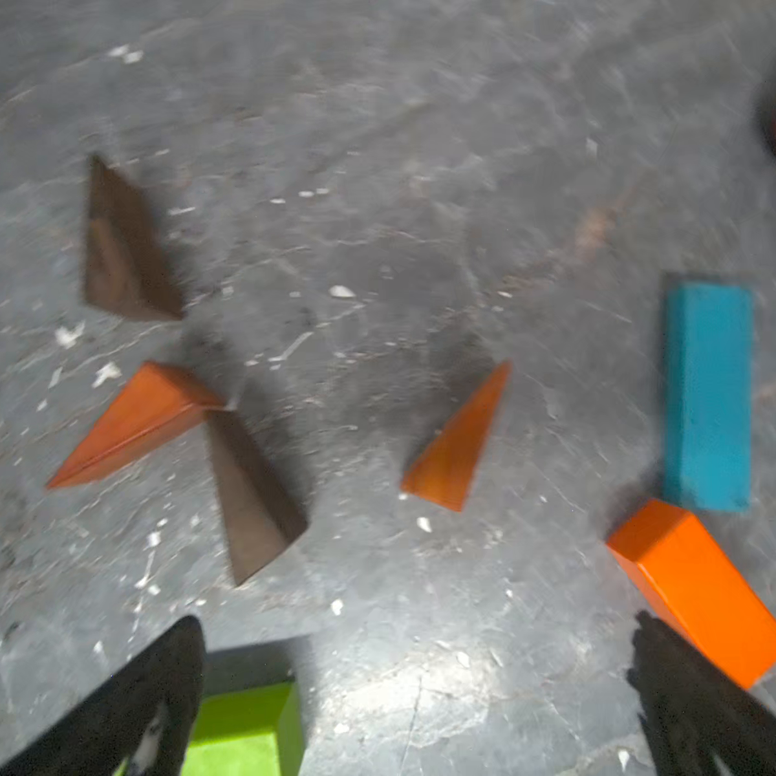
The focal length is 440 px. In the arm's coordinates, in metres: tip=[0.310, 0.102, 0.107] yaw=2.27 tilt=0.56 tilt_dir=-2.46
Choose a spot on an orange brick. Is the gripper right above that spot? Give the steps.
Orange brick: pixel (668, 553)
Where the gripper would land: (429, 534)
Error right in the image: about 0.092 m
Error up in the image: about -0.001 m
Image right, in the arm's axes = (cos(yaw), sin(yaw)) = (cos(2.27), sin(2.27)) = (-0.644, 0.765)
Image up, in the arm's axes = (-sin(yaw), cos(yaw)) = (-0.765, -0.644)
Move = error right * image right + error up * image up = 0.092 * (-0.644, 0.765) + (-0.001) * (-0.765, -0.644) = (-0.058, 0.071) m
Goal = tip + move = (0.310, 0.102) + (-0.058, 0.071) = (0.252, 0.173) m
Distance to move = sqrt((-0.058)^2 + 0.071^2) = 0.092 m
Lined up (within 0.02 m)? 0.092 >= 0.02, so no
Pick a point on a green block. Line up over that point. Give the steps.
Green block: pixel (246, 731)
Where the gripper would land: (429, 534)
Error right in the image: about -0.068 m
Error up in the image: about -0.061 m
Image right, in the arm's axes = (cos(yaw), sin(yaw)) = (cos(2.27), sin(2.27)) = (-0.644, 0.765)
Image up, in the arm's axes = (-sin(yaw), cos(yaw)) = (-0.765, -0.644)
Move = error right * image right + error up * image up = -0.068 * (-0.644, 0.765) + (-0.061) * (-0.765, -0.644) = (0.090, -0.013) m
Goal = tip + move = (0.310, 0.102) + (0.090, -0.013) = (0.400, 0.089) m
Distance to move = sqrt(0.090^2 + (-0.013)^2) = 0.091 m
Lined up to begin with (within 0.02 m)? 0.091 >= 0.02, so no
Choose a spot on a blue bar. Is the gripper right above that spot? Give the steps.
Blue bar: pixel (707, 311)
Where the gripper would land: (429, 534)
Error right in the image: about 0.120 m
Error up in the image: about 0.091 m
Image right, in the arm's axes = (cos(yaw), sin(yaw)) = (cos(2.27), sin(2.27)) = (-0.644, 0.765)
Image up, in the arm's axes = (-sin(yaw), cos(yaw)) = (-0.765, -0.644)
Move = error right * image right + error up * image up = 0.120 * (-0.644, 0.765) + 0.091 * (-0.765, -0.644) = (-0.147, 0.033) m
Goal = tip + move = (0.310, 0.102) + (-0.147, 0.033) = (0.163, 0.135) m
Distance to move = sqrt((-0.147)^2 + 0.033^2) = 0.151 m
Lined up (within 0.02 m)? 0.151 >= 0.02, so no
